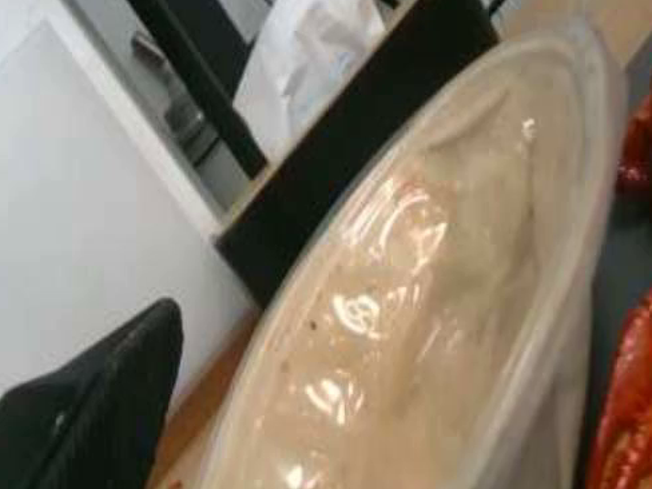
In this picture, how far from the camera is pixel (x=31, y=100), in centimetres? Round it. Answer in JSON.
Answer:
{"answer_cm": 47}
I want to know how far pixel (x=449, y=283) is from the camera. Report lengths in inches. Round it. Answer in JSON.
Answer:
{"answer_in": 10}
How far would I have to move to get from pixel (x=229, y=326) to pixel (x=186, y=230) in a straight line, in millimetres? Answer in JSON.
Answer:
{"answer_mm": 64}
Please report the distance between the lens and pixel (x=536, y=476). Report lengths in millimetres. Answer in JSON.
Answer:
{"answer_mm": 148}
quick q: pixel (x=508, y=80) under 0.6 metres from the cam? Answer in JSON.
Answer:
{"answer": true}
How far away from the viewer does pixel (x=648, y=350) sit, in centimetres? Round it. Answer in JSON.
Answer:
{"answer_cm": 17}
